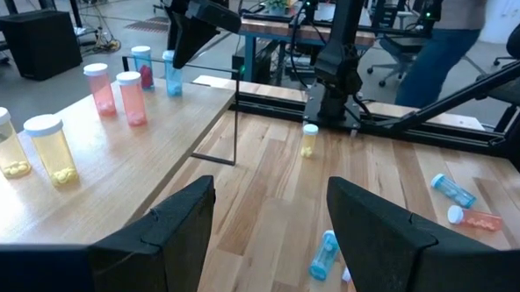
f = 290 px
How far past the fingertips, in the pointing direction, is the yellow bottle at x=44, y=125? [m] It's 0.12 m.
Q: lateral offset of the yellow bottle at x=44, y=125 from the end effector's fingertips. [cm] Just about 18 cm left.
